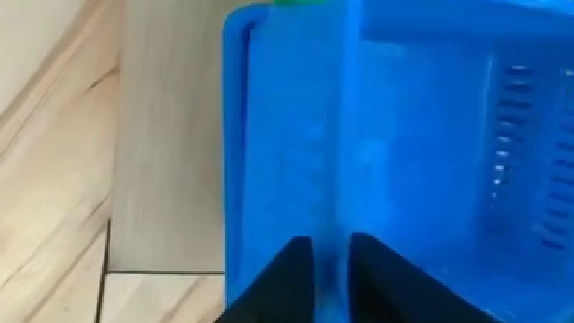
Operator: Next, the distance between the top blue basket at pixel (503, 124) and the point at (392, 52).
Options: 0.131m | 0.074m | 0.041m
Robot: 0.074m
Operator: Can you tell how far the top blue basket at pixel (503, 124) is from the camera?
Options: 0.077m | 0.134m | 0.233m
Robot: 0.233m
Operator: Please report the distance between the lens and the point at (28, 195).
Options: 0.426m | 0.246m | 0.142m | 0.737m
Robot: 0.246m
Operator: Report the depth value at the point at (395, 186).
Options: 0.216m | 0.413m
Robot: 0.216m
Operator: Measure how far the point at (28, 195) and the point at (449, 177) are from each other.
Options: 0.894m | 0.432m | 0.209m
Robot: 0.209m
Operator: The point at (491, 299) closer than 0.4m to the lens?
Options: No | Yes
Robot: Yes
